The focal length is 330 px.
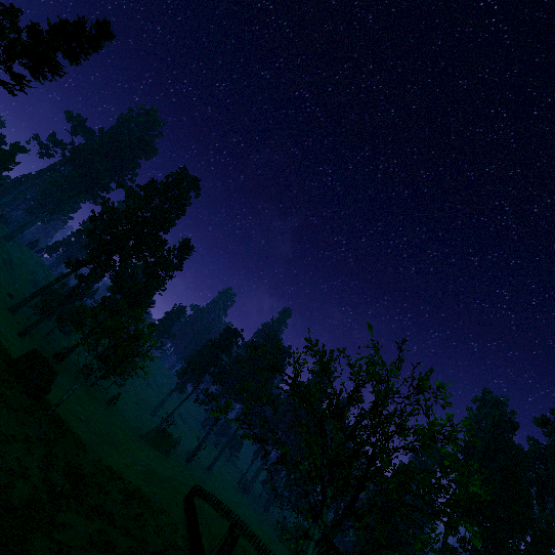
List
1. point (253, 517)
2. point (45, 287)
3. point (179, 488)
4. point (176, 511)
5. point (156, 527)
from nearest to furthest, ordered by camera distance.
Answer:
point (156, 527), point (176, 511), point (179, 488), point (45, 287), point (253, 517)

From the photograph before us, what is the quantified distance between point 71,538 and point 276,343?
13331 mm

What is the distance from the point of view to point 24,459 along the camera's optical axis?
793 inches

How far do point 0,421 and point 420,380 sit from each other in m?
24.7

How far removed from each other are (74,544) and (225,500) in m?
60.4

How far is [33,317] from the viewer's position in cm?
7381

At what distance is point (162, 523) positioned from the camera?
1142 inches

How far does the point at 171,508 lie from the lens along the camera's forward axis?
34.8m

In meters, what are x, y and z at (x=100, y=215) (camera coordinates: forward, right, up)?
(63.62, -33.20, 11.96)

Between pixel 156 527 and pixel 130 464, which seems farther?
pixel 130 464

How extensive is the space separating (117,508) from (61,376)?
40.7 metres

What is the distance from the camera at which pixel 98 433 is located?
43085 mm

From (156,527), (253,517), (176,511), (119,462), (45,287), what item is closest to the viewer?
(156,527)

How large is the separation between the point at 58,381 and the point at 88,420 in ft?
32.7

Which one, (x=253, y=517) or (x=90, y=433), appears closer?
(x=90, y=433)

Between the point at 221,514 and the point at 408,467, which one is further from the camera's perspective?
the point at 221,514

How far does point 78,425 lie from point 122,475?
9.22 meters

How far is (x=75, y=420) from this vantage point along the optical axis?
38.7 metres

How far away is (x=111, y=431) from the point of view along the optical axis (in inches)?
1919

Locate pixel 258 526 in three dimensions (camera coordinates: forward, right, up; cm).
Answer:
(6746, -339, -4867)

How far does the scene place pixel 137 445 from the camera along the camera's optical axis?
54.1 m

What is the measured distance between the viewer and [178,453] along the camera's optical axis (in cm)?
8013

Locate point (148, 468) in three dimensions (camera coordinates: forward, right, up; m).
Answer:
(42.26, -15.44, -23.08)
